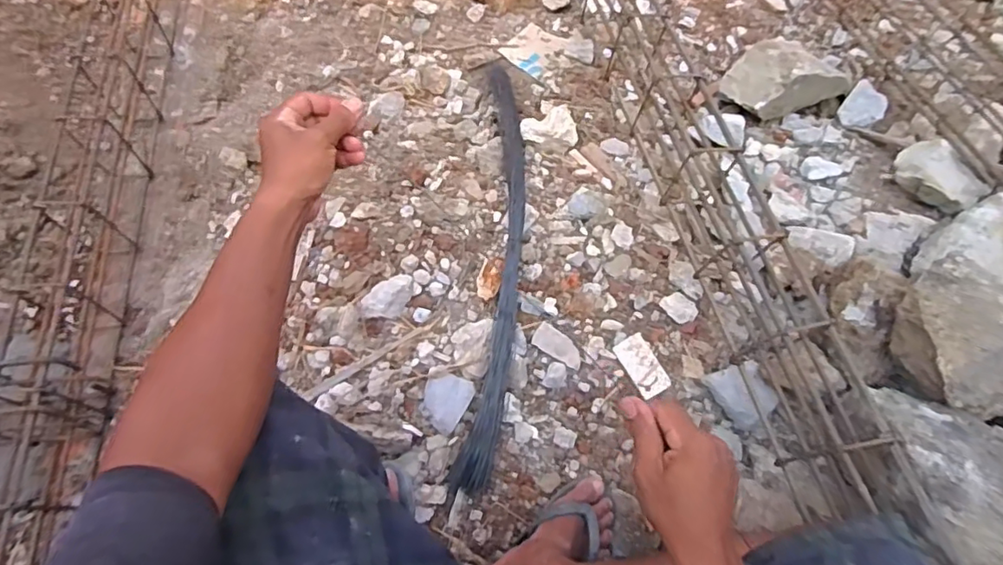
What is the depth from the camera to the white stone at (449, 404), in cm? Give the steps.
Edge pixels: (448, 373), (448, 435)
Real size across the line of sight ≈ 9.4 cm
Apparent size = 435 − 373 = 62 px
Focal length ≈ 570 px
Distance from the camera = focal length × real size / apparent size = 570 × 9.4 / 62 = 86.4 cm
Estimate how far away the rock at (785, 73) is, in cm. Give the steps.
Edge pixels: (718, 92), (851, 80)
Real size across the line of sight ≈ 27.5 cm
Apparent size = √((851 − 718)² + (92 − 80)²) = 134 px
Distance from the camera = focal length × real size / apparent size = 570 × 27.5 / 134 = 117.0 cm
